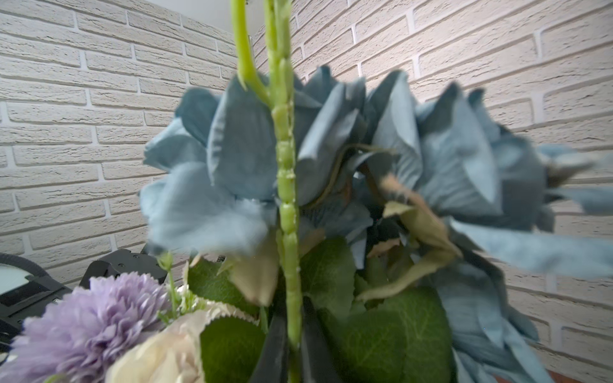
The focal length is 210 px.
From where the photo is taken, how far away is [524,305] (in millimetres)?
387

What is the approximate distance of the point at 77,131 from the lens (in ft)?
1.84

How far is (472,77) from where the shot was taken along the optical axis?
0.42 m

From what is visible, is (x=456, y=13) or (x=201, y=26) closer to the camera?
(x=456, y=13)

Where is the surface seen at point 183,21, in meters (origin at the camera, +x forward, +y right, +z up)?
(0.754, -0.395, 0.545)

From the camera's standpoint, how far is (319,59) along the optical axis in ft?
2.22

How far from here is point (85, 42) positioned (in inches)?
22.74

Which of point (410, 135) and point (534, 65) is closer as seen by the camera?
point (410, 135)

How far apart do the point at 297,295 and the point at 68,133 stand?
0.77 m

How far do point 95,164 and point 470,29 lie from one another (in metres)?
0.93

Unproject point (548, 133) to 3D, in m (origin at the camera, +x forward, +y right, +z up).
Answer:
(0.352, 0.415, 0.083)

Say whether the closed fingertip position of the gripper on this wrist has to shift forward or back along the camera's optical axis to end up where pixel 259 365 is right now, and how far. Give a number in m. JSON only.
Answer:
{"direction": "back", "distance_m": 0.036}

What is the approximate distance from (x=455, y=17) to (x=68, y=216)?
98.2 cm

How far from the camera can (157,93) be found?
692 millimetres

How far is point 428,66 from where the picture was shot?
0.47m

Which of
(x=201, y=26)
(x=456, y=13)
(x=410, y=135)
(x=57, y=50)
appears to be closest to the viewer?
(x=410, y=135)

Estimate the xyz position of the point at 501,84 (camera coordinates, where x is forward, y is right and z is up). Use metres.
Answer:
(0.389, 0.374, 0.175)

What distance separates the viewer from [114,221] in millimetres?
603

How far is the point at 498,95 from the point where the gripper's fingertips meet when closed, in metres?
0.52

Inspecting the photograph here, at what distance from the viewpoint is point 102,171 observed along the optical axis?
0.59m

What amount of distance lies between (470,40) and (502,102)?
0.13 meters

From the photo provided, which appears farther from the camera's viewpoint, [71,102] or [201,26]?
[201,26]

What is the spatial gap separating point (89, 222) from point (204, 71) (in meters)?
0.58

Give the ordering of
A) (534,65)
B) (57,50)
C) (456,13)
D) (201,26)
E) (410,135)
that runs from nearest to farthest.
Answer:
(410,135)
(534,65)
(456,13)
(57,50)
(201,26)

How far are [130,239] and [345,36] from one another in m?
0.82

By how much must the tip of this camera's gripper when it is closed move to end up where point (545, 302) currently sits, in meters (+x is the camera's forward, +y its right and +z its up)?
(0.272, 0.427, -0.132)

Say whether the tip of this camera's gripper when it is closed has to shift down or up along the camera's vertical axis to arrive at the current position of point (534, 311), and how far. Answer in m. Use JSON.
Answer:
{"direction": "down", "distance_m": 0.152}
